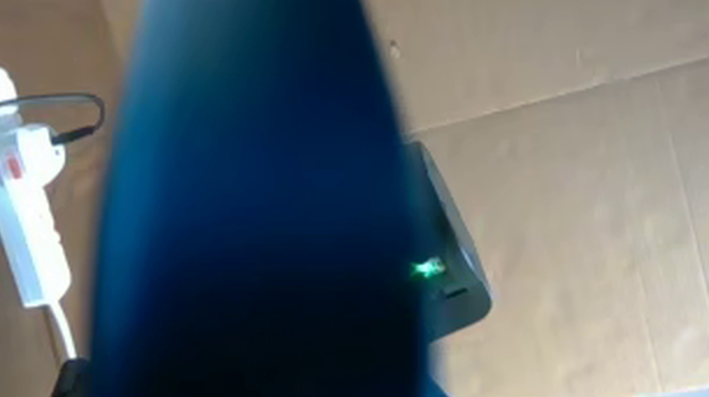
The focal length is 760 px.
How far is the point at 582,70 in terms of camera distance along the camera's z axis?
0.966 m

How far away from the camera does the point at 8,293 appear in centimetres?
59.2

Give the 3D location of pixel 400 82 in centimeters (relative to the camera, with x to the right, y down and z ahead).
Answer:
(5.5, -14.8, 97.4)

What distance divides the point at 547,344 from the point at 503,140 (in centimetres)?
27.5

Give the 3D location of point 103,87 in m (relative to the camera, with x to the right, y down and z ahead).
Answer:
(-0.322, -0.142, 0.927)

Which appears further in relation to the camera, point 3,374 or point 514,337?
point 514,337

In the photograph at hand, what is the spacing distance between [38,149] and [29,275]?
10.9 cm

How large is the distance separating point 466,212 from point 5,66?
59.7 centimetres

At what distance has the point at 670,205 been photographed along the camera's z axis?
1003 mm

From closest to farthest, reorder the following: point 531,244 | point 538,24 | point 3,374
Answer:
point 3,374 < point 538,24 < point 531,244

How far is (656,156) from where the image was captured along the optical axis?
989 mm

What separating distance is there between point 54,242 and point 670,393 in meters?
0.807

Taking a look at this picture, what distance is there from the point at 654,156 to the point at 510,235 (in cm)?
19.5

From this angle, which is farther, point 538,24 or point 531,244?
point 531,244

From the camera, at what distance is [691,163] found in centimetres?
98.9

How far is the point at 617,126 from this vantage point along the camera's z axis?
98.1cm

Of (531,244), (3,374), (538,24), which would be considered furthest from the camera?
(531,244)

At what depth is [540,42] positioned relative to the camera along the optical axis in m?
0.958

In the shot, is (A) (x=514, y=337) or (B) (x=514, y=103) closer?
(B) (x=514, y=103)

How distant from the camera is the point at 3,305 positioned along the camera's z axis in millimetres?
584

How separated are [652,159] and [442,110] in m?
0.257

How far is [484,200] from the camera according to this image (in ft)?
3.308

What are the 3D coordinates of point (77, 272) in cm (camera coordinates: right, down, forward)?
(-27.7, 7.5, 73.0)
